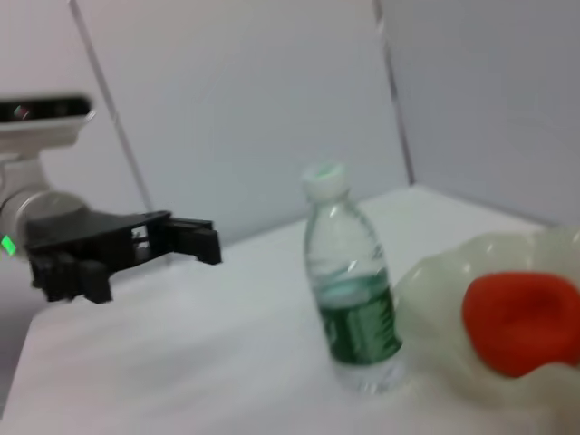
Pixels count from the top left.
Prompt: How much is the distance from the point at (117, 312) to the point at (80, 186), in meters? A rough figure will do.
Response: Around 0.19 m.

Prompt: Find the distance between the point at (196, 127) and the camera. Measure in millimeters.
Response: Around 780 mm.

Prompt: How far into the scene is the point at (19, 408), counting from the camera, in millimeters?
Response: Around 529 mm.

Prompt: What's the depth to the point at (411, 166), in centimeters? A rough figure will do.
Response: Around 88 cm.

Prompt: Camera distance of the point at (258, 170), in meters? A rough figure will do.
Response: Around 0.82 m.

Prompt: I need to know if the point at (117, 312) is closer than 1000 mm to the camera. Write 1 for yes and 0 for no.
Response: 1

